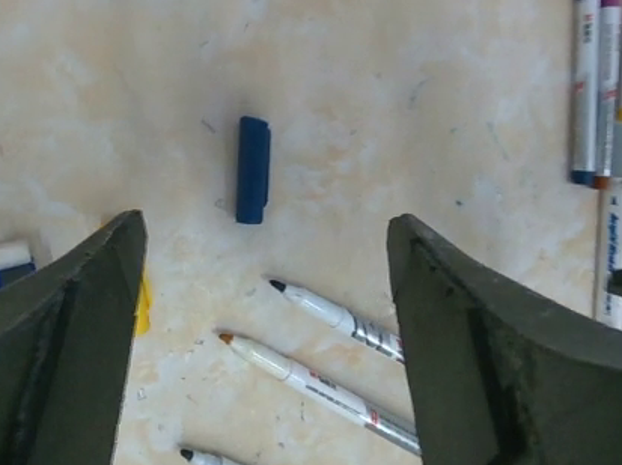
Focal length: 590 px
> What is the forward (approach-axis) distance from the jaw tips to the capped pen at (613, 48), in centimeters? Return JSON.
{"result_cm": 16.8}
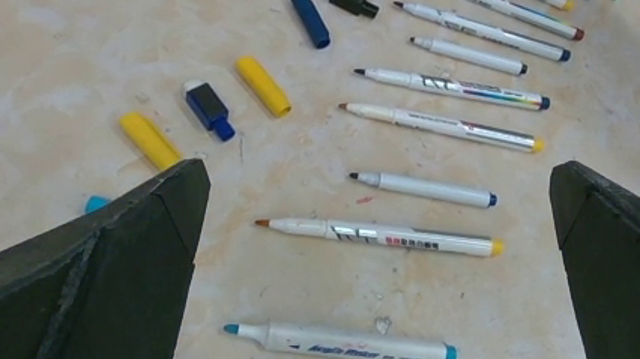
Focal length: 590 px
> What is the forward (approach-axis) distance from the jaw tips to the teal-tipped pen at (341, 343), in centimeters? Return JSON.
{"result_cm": 0.8}
